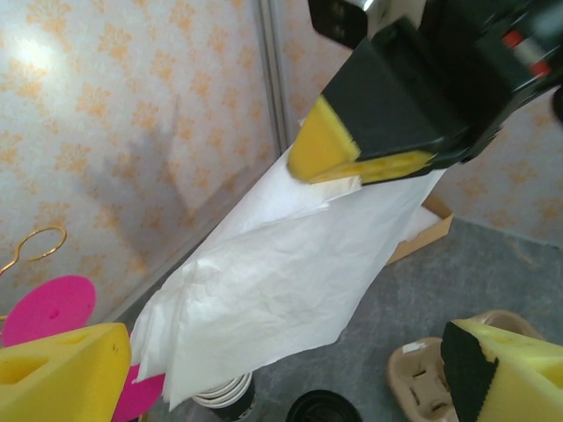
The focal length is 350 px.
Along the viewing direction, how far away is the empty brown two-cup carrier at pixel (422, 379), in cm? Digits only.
47.2
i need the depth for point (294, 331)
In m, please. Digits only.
0.273
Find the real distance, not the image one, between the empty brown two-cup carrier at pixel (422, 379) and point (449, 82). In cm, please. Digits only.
45.3
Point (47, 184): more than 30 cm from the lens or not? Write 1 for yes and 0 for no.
1
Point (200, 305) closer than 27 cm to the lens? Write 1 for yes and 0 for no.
1
